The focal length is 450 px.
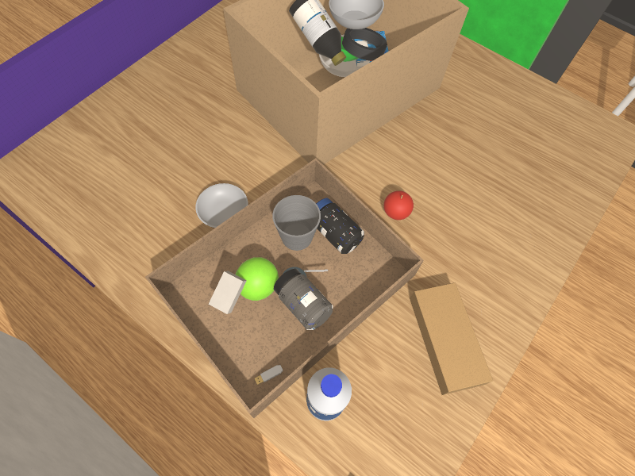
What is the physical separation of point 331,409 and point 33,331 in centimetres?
122.9

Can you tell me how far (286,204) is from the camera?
87.2 cm

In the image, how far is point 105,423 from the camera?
1.35 meters

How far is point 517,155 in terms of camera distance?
1043 mm

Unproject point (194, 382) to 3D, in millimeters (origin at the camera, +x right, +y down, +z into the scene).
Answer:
(-380, 449, 1411)

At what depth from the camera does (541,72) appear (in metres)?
1.75

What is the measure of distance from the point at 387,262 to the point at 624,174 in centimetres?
59.8

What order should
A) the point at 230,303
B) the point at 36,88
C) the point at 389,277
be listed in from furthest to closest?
the point at 36,88 > the point at 389,277 > the point at 230,303

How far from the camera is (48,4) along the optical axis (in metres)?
2.16

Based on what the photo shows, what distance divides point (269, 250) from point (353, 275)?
0.574 feet

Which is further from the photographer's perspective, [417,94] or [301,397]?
[417,94]

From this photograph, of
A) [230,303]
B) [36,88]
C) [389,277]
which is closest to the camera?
[230,303]

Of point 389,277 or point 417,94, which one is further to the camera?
point 417,94

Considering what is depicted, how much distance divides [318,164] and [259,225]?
173 mm

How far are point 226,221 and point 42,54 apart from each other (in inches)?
20.80

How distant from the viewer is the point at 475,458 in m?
1.34

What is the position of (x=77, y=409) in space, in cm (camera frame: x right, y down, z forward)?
(-65.0, 46.5, 123.1)

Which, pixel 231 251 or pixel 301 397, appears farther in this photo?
pixel 231 251

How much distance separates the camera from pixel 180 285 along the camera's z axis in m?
0.87

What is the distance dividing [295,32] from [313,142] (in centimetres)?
32.9

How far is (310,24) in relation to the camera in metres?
0.92

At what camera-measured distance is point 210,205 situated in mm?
950

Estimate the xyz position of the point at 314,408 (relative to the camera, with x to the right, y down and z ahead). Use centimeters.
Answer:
(-0.4, 25.5, 68.0)
